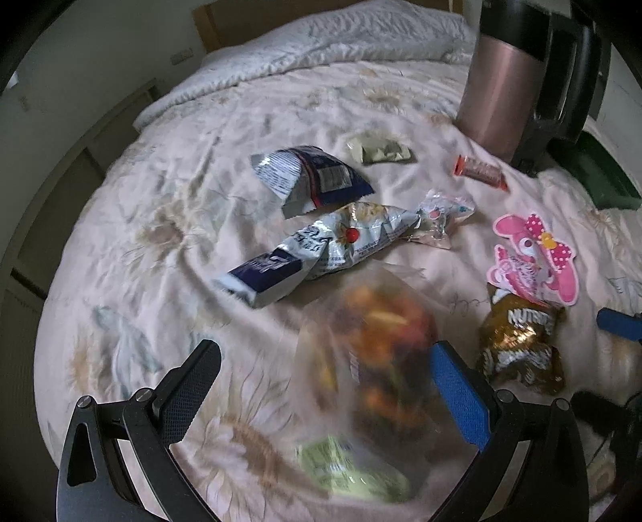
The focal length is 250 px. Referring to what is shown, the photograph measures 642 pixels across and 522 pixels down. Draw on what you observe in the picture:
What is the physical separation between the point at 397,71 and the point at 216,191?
50.9 centimetres

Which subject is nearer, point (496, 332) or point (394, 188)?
point (496, 332)

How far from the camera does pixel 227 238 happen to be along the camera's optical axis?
0.628ft

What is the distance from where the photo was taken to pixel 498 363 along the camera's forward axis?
105mm

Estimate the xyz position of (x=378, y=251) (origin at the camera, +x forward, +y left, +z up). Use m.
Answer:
(0.177, -0.041, 0.014)

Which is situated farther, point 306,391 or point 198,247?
point 198,247

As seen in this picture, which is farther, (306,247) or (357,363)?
(306,247)

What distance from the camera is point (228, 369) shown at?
0.465 feet

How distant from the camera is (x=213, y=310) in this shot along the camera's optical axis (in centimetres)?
16.2

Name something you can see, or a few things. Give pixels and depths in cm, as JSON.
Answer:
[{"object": "blue-and-silver packet", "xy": [309, 178], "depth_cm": 18.7}, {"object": "floral-quilted bed", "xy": [160, 249], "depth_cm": 20.0}, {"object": "bedspread", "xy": [168, 224], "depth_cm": 22.0}, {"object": "brown snack bag", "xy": [517, 349], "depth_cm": 9.8}, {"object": "mixed-snack bag", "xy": [381, 345], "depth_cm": 10.1}, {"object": "pink jug", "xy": [498, 100], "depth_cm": 17.8}]

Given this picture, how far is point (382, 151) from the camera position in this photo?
0.217 metres

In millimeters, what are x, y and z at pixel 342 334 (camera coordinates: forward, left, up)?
(105, -8, -27)

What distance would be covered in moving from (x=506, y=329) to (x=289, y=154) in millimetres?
205

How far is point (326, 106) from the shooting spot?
1.070 ft

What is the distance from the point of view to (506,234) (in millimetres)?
170

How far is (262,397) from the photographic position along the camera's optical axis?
0.436 ft

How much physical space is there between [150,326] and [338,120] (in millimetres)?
320

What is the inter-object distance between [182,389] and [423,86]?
54.7 cm
